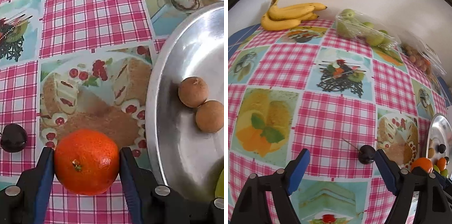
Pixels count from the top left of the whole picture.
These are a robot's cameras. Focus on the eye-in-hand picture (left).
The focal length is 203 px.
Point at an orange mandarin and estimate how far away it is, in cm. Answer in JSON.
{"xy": [86, 166], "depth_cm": 10.4}
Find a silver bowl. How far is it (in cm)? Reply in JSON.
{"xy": [185, 23], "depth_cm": 14.9}
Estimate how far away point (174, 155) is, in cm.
14.3
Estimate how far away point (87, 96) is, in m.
0.190
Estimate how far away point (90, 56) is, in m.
0.203
